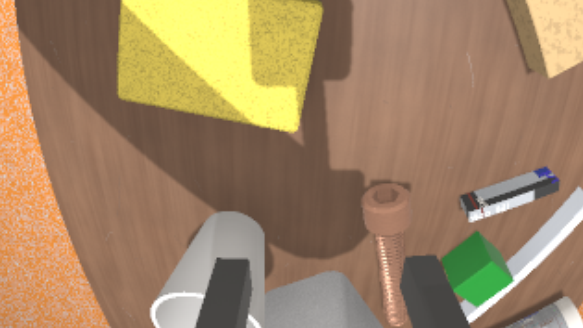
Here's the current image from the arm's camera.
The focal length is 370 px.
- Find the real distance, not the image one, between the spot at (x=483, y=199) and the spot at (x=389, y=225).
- Approximately 0.07 m.
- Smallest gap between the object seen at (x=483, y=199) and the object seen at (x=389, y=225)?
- Approximately 0.04 m.
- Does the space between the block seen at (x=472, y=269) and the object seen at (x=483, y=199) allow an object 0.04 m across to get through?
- Nope.
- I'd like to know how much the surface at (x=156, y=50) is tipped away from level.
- Approximately 0°.
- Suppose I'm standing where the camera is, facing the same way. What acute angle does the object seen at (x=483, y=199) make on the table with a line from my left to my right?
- Approximately 21°.
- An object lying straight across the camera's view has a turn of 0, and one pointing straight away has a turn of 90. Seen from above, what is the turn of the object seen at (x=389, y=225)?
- Approximately 77°.
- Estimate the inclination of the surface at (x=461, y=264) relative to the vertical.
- Approximately 0°.
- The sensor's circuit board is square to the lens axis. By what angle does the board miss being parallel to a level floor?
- Approximately 30°.
